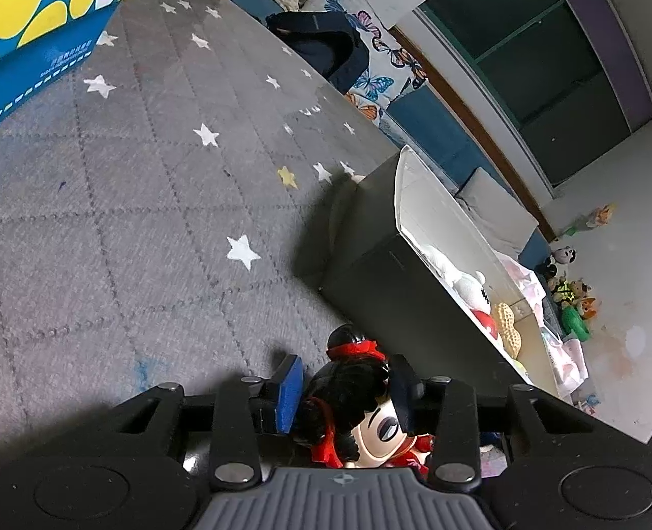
- Please report how much more distance separates the camera from pixel (571, 104) than from the floor located at (182, 255). No need to be exact. Tell me briefly.
- By about 2195 millimeters.
- i need the depth for pixel (585, 423)
No need to be exact. Tell me briefly.
- 65 millimeters from the camera.
- Tell me how much more distant pixel (274, 69) is than pixel (284, 449). No need to be exact. Tell me briefly.
- Something like 268 millimeters.
- Which is the more faraway one, pixel (255, 341) or pixel (564, 31)? Tell me briefly.
- Pixel (564, 31).
- Estimate how far from the lens pixel (343, 109) is. No need to be exact. Answer in a sentence.
- Pixel (343, 109) sits about 534 millimeters away.
